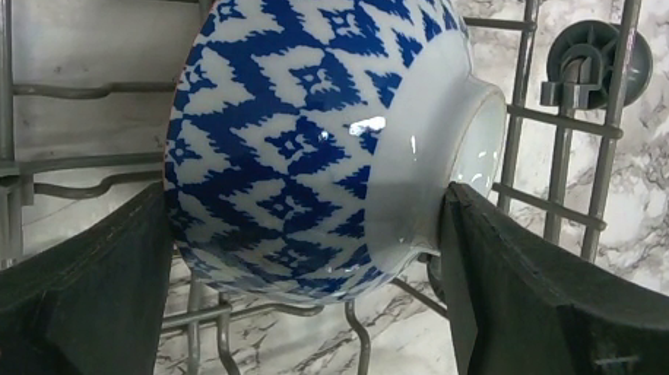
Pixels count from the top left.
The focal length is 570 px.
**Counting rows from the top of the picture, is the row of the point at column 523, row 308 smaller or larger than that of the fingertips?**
larger

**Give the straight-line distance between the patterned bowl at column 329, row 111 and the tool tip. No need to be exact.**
3 cm

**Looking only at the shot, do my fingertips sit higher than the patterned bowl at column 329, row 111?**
no

